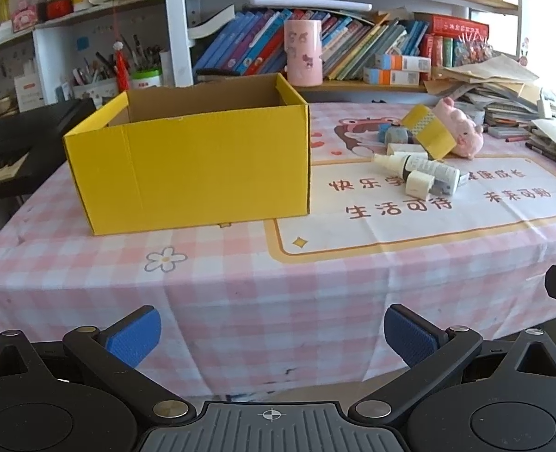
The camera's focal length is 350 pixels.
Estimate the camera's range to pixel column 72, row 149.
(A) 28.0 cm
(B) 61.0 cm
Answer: (A) 28.0 cm
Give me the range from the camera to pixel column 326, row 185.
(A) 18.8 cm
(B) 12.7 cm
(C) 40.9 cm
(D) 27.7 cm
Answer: (C) 40.9 cm
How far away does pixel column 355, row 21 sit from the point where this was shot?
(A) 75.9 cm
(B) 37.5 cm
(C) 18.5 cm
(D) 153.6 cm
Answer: (A) 75.9 cm
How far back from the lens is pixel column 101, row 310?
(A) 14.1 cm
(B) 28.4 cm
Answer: (B) 28.4 cm
